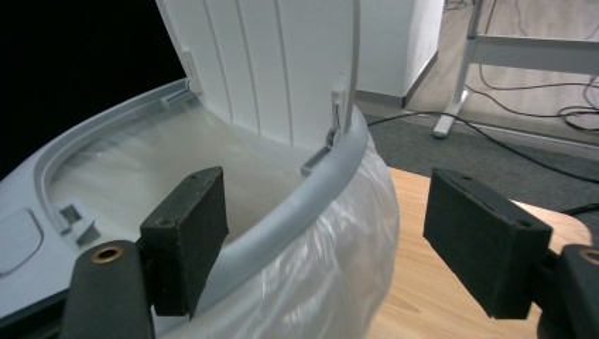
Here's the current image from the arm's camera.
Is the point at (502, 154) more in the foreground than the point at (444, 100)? Yes
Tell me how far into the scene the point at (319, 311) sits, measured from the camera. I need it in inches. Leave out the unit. 4.7
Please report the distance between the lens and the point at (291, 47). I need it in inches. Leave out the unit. 6.5
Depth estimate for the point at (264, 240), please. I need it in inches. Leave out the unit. 4.8
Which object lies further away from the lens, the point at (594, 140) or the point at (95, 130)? point at (594, 140)
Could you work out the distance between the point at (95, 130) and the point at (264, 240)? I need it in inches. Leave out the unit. 6.9
